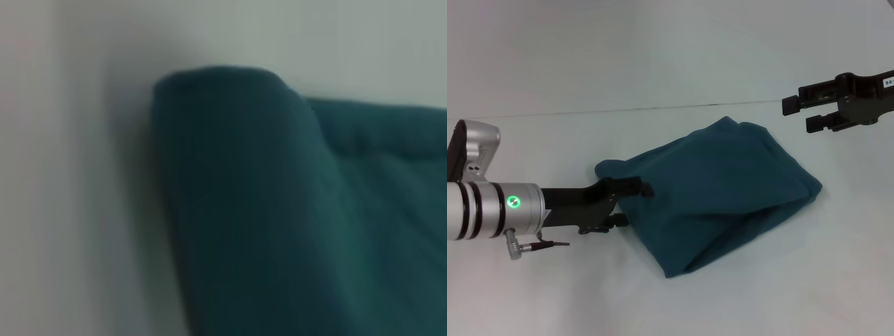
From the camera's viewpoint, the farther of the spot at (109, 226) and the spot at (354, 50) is the spot at (354, 50).
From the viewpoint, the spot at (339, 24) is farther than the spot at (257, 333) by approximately 10.4 cm.
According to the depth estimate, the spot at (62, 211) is 19.1 cm from the camera.
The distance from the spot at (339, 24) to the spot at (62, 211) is 14.4 cm.
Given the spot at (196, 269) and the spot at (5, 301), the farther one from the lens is the spot at (196, 269).
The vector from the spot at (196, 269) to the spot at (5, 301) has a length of 4.6 cm.
